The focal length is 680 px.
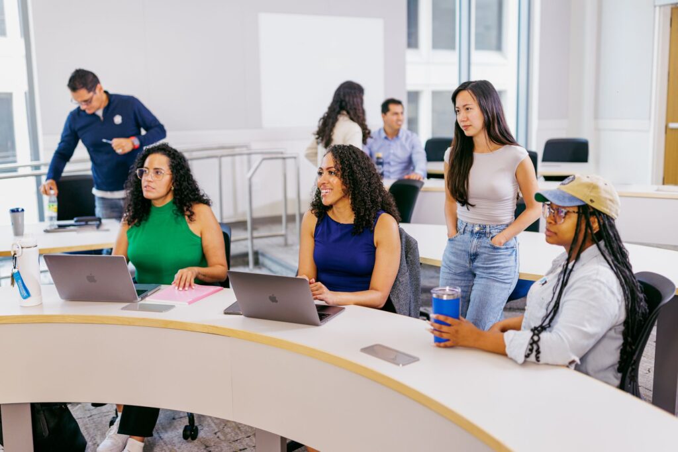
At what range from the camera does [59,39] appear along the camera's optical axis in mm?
5906

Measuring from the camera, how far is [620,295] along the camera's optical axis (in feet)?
5.45

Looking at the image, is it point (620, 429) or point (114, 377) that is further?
point (114, 377)

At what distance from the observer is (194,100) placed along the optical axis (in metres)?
6.63

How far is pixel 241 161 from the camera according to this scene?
6910 mm

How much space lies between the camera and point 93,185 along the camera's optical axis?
14.4ft

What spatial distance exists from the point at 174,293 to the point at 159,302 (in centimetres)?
9

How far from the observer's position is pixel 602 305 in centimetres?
162

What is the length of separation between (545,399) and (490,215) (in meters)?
1.20

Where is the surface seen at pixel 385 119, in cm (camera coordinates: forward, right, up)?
(515, 35, 81)

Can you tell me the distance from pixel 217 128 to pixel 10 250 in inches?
146

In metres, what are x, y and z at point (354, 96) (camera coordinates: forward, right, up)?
(4.51, 0.10, 0.86)

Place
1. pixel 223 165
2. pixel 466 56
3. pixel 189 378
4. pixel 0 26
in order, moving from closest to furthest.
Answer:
pixel 189 378
pixel 0 26
pixel 223 165
pixel 466 56

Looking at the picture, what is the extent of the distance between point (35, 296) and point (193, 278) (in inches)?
20.9

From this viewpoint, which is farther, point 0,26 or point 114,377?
point 0,26

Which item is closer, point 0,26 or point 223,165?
point 0,26

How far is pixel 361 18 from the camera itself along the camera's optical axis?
24.5ft

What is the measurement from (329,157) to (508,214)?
729mm

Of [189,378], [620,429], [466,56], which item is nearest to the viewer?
[620,429]

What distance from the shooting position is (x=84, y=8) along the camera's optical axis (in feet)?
19.7

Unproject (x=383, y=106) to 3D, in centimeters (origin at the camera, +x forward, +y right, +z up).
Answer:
(515, 34, 91)

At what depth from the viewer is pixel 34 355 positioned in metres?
2.26

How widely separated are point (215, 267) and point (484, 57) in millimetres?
6880
